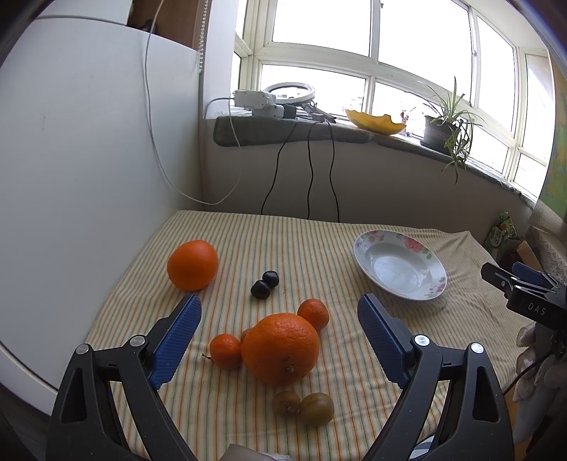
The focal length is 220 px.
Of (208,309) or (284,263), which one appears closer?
(208,309)

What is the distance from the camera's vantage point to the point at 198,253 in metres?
0.271

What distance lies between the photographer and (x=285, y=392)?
161 mm

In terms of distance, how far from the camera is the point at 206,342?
21.8 cm

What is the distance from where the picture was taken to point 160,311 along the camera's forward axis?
0.241 meters

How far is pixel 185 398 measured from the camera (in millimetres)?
156

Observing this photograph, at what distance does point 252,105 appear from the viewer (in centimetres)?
51.4

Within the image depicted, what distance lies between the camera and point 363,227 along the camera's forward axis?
458 mm

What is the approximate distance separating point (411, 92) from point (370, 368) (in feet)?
5.014

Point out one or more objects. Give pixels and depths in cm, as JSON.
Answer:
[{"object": "big orange", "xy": [279, 349], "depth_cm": 16.3}]

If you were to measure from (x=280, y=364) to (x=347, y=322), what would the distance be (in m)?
0.126

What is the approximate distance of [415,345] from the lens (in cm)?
6.3

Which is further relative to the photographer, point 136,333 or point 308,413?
point 136,333

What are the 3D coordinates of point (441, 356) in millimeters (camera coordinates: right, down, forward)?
(59, 44, 53)

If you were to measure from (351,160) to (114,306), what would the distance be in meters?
0.618

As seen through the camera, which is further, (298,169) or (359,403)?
(298,169)

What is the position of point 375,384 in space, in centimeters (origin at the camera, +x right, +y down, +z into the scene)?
(10.5, 16.4, 17.9)

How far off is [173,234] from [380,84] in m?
1.411
